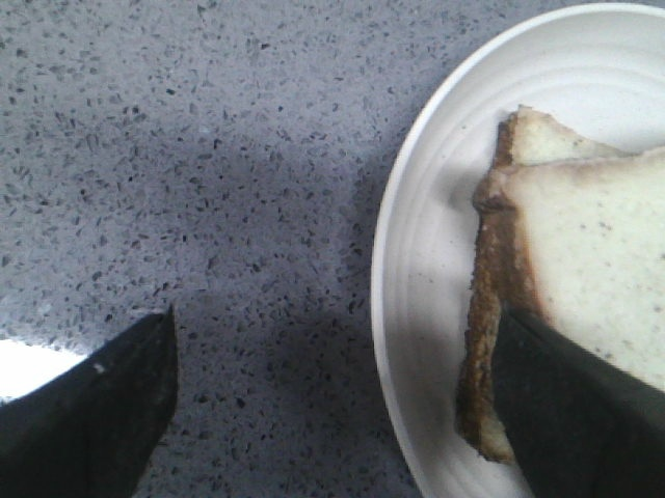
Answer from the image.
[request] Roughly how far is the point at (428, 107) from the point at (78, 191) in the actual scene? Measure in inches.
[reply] 4
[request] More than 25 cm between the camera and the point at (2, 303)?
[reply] no
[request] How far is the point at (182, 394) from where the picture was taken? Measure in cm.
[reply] 15
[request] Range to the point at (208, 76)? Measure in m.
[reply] 0.16
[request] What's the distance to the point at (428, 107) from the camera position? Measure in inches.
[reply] 6
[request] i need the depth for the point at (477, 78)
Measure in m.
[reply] 0.16
